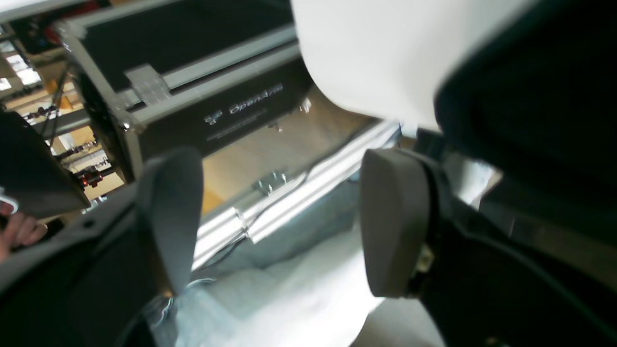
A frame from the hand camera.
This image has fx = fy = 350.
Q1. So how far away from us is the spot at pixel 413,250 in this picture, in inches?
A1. About 3.3 in

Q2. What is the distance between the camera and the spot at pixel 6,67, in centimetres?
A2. About 304.7 cm

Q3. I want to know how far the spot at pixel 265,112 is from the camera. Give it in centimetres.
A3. About 130.4 cm

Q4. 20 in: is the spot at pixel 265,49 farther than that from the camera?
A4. Yes

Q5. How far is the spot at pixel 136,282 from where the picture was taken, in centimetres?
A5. About 8.0 cm

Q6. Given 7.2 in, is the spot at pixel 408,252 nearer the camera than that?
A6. Yes

